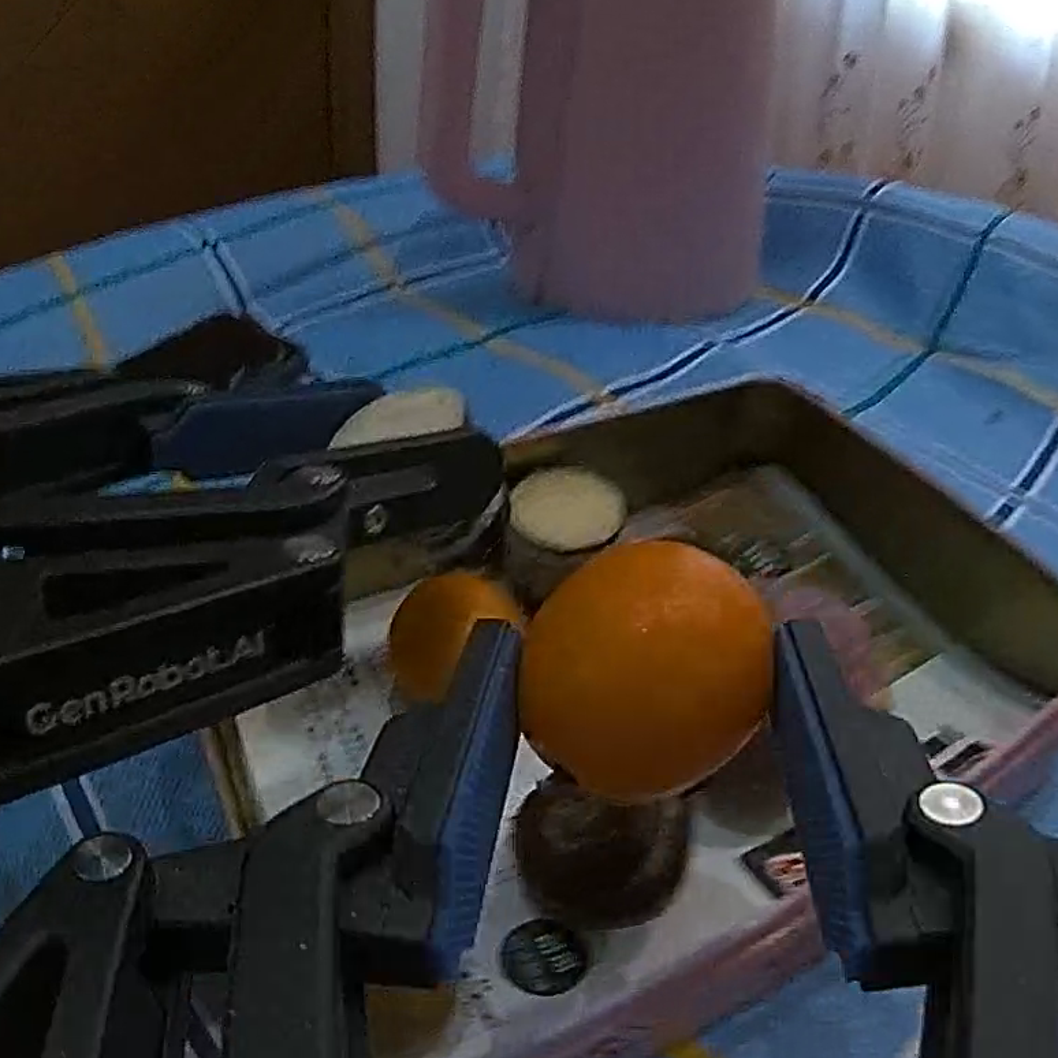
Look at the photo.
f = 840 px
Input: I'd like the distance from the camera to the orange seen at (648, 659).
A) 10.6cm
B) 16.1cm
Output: A
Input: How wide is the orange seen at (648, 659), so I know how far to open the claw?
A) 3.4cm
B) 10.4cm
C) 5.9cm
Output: A
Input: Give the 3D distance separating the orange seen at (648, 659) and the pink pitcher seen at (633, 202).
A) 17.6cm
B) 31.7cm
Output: B
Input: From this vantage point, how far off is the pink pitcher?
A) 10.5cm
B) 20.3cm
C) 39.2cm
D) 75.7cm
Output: C
